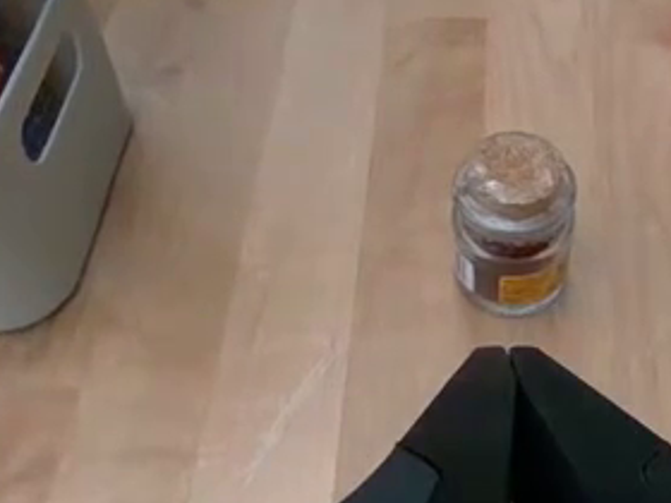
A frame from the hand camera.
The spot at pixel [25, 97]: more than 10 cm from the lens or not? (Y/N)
Y

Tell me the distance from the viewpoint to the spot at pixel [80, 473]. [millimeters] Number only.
264

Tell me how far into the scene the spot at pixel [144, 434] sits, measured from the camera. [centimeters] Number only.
26.8

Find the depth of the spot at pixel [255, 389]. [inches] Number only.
10.6

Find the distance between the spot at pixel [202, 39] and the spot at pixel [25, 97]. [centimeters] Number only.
13.6

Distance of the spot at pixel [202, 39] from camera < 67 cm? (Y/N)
Y

